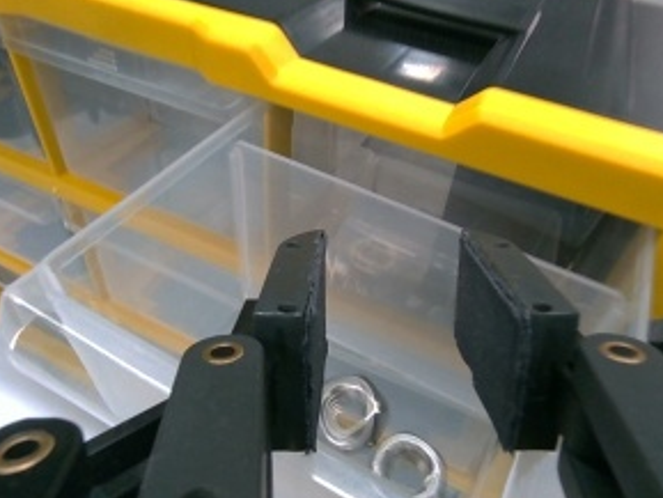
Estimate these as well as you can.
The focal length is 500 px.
With the spot at 51,265 set to zero depth, the spot at 108,95 sits at 10 cm.
Seen from the camera, the spot at 473,288 lies at a depth of 9 cm.
The estimated distance from the spot at 108,95 to the spot at 473,288 is 17 cm.
The spot at 517,320 and the spot at 251,63 are 11 cm apart.
In the depth comparison of the spot at 517,320 and the spot at 83,154, the closer one is the spot at 517,320.
